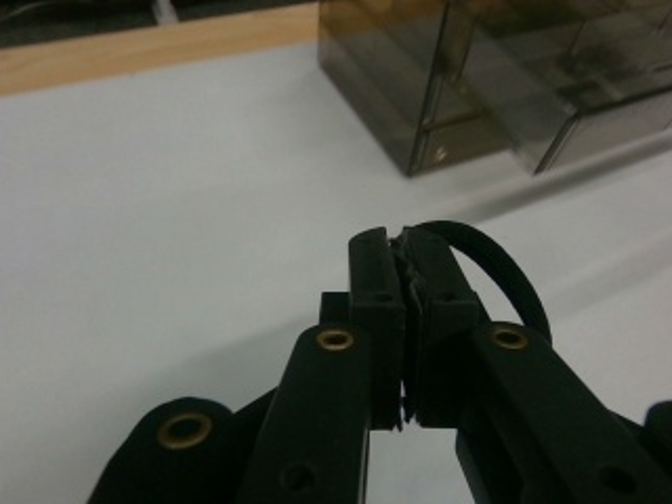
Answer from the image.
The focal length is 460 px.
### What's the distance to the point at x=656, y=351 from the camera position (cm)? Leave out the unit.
21.3

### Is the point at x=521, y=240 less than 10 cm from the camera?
No

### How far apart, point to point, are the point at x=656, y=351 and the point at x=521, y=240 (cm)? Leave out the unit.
8.4

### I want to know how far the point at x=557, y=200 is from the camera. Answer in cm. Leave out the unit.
27.1

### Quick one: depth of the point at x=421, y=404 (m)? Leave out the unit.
0.083

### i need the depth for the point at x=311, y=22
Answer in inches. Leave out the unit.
16.2

